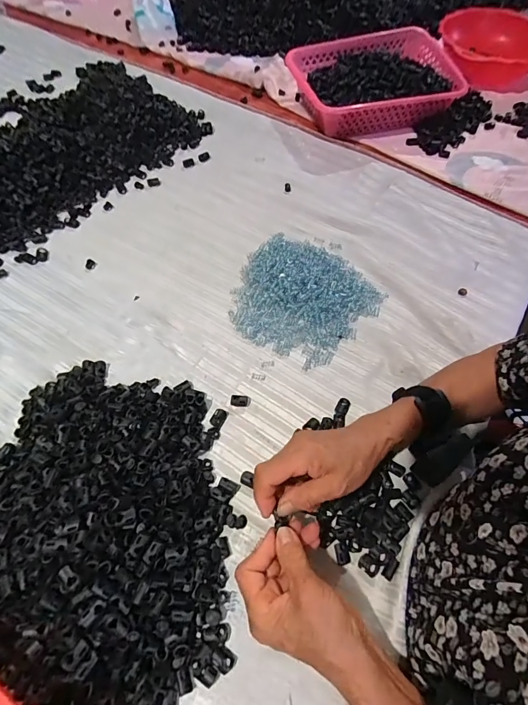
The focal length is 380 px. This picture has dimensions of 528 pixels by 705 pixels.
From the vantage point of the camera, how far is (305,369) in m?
0.47

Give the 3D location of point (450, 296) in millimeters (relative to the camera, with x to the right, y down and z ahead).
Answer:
(274, -82, 523)

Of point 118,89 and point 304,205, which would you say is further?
point 118,89

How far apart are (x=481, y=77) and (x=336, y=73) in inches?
13.90

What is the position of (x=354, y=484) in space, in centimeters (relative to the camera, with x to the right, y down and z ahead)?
(8.1, 11.5, 32.4)

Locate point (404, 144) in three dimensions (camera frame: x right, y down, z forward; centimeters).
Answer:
(27.7, -40.5, 70.6)

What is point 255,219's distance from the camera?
61.3 centimetres

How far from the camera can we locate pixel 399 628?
1.047 feet

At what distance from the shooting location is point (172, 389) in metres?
0.46

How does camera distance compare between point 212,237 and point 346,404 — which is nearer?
point 346,404

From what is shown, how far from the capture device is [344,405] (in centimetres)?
44.0

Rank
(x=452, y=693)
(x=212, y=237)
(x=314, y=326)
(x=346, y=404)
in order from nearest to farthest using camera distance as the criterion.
(x=452, y=693), (x=346, y=404), (x=314, y=326), (x=212, y=237)

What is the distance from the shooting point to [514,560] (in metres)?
0.23

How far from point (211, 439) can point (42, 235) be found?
0.43 meters

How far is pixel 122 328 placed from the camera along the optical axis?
0.51 meters

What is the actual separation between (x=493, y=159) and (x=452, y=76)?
0.790ft

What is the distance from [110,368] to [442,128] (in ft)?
2.42

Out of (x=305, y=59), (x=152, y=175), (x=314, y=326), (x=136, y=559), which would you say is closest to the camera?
(x=136, y=559)

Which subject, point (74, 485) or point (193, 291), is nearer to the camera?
point (74, 485)

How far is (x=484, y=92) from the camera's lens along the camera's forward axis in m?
0.78

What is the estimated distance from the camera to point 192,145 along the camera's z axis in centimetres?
70.4

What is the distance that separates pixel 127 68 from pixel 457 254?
0.83 m

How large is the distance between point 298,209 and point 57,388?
435 mm
